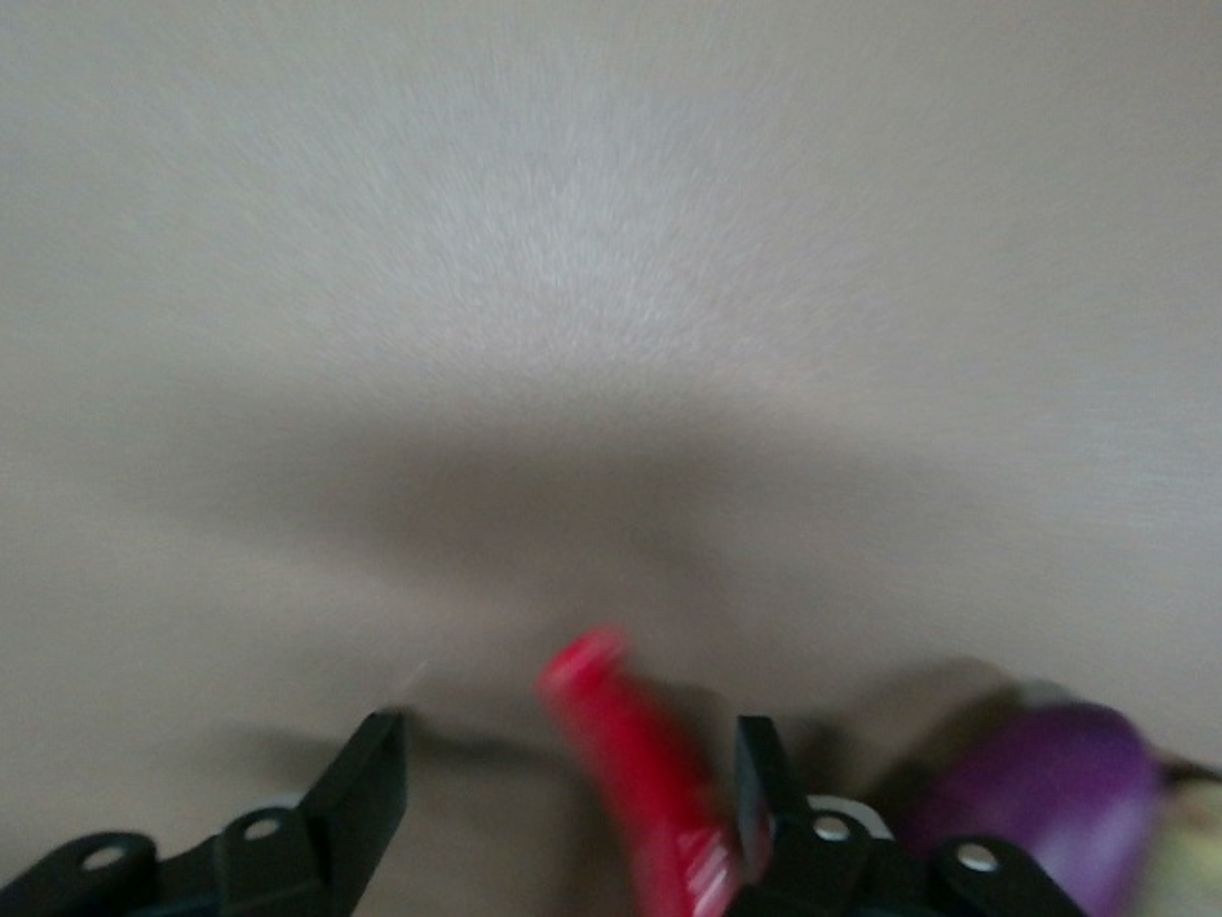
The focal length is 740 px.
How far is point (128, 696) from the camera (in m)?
0.145
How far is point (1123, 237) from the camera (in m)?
0.142
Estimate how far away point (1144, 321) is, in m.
0.145
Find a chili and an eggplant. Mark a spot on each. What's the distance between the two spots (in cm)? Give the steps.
Chili: pixel (640, 774), depth ≈ 13.6 cm
Eggplant: pixel (1041, 803), depth ≈ 13.4 cm
Offset across the image ≈ 7.3 cm
Depth offset = 13.6 - 13.4 = 0.2 cm
Distance = sqrt(offset across the image^2 + depth offset^2) = sqrt(7.3^2 + 0.2^2) = 7.3 cm
